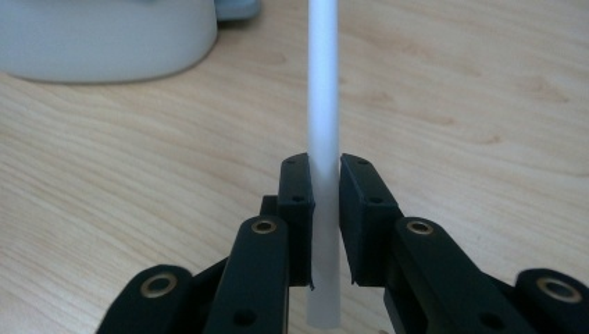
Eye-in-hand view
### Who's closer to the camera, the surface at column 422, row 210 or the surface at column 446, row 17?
The surface at column 422, row 210.

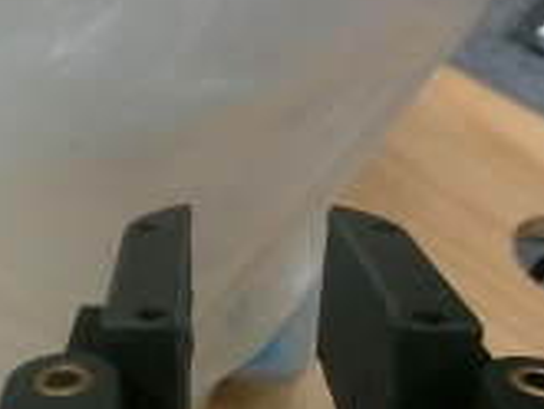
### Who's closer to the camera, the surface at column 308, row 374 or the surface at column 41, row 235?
The surface at column 41, row 235.

